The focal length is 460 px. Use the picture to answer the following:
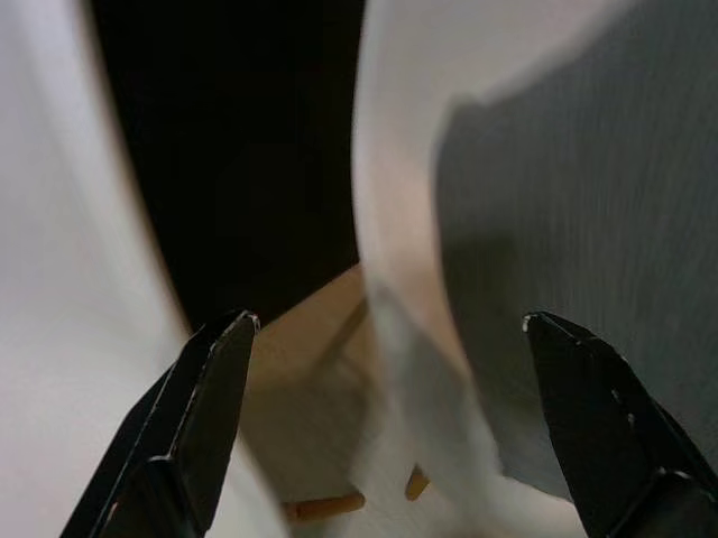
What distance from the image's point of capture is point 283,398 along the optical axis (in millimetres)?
791

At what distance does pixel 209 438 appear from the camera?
8.0 centimetres

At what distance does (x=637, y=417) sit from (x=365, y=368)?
0.77 m

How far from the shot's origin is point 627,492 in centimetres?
7.2

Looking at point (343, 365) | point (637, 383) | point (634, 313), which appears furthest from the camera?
point (343, 365)

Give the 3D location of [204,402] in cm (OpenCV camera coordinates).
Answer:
(-2.7, 2.3, 7.8)

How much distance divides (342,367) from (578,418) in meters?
0.74

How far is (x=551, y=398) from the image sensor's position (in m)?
0.10

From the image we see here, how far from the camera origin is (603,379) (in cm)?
8.2

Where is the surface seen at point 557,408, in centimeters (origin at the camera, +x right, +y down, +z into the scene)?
(4.2, 3.1, 9.9)

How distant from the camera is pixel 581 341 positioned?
3.68 inches

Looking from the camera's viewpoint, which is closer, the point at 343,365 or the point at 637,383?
the point at 637,383

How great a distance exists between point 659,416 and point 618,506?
0.02m

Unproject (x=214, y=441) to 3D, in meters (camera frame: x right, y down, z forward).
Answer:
(-0.027, 0.032, 0.083)

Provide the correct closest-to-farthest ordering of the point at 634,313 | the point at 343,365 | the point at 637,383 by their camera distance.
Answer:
the point at 637,383
the point at 634,313
the point at 343,365

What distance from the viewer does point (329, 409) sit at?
2.709 feet

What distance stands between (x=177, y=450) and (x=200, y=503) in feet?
0.05

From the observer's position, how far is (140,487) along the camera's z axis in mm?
66

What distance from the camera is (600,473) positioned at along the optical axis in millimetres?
80

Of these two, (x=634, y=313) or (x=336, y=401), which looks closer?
(x=634, y=313)

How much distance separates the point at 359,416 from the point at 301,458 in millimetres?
128
